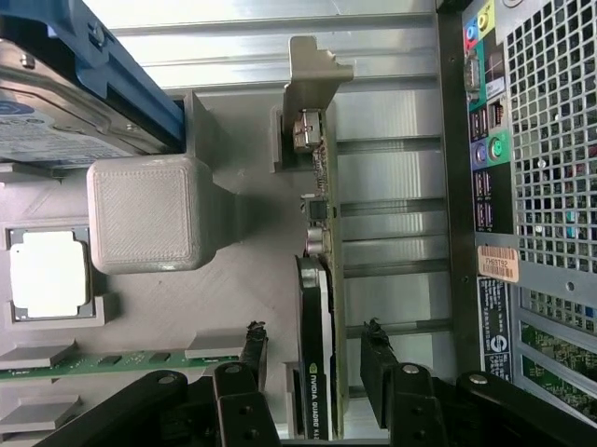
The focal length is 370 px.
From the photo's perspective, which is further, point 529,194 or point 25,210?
point 25,210

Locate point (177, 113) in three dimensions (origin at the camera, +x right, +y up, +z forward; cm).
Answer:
(-5.9, 5.7, 18.0)

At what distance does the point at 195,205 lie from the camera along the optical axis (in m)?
0.09

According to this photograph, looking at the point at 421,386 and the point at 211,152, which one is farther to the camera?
the point at 211,152

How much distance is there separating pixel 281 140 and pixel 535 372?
7.61 inches

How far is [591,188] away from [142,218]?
15.6 cm

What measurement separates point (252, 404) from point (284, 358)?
15.1cm

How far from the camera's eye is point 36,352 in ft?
0.69

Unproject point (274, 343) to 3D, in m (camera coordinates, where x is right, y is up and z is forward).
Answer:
(-0.014, -0.073, 0.231)

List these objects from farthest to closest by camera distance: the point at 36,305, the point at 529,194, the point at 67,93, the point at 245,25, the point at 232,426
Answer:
the point at 245,25
the point at 36,305
the point at 529,194
the point at 67,93
the point at 232,426

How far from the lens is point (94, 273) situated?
219 mm

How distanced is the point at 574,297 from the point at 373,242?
112mm

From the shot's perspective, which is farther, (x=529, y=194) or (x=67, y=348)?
(x=67, y=348)

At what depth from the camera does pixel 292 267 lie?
9.09 inches

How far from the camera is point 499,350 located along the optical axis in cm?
22.3

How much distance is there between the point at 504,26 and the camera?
0.18 m

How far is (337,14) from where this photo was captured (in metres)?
0.23

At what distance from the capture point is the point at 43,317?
214 millimetres

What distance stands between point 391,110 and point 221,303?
6.44 inches

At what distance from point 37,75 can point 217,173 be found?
0.14 meters

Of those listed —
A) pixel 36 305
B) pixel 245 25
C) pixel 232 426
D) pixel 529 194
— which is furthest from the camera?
pixel 245 25

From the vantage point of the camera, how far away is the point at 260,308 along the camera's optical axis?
9.08 inches

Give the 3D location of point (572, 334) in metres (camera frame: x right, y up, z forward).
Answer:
(0.125, -0.049, 0.165)
